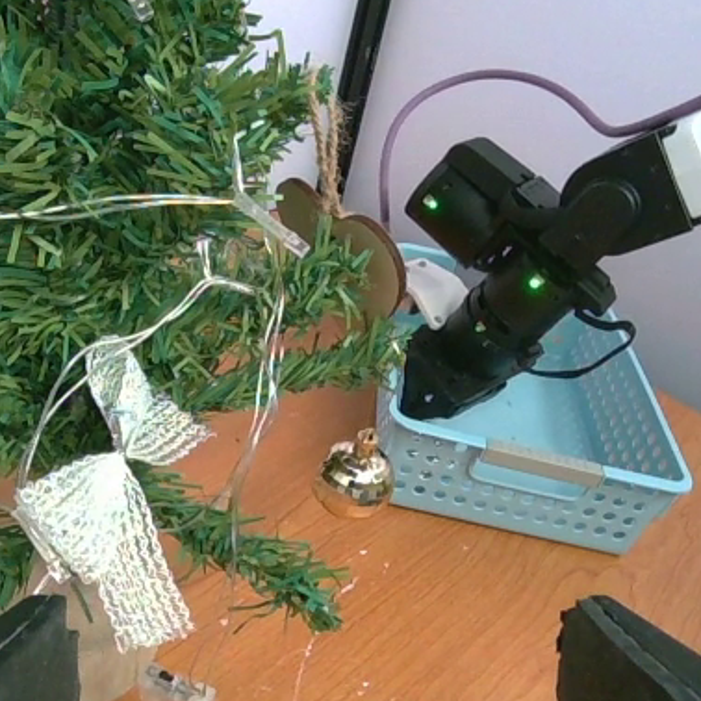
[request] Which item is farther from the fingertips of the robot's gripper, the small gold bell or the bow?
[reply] The small gold bell.
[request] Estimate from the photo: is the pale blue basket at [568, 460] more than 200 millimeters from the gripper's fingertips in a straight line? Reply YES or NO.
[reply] YES.
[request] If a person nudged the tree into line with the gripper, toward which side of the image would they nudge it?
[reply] Right.
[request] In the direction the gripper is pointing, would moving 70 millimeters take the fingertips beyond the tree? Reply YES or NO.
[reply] NO.
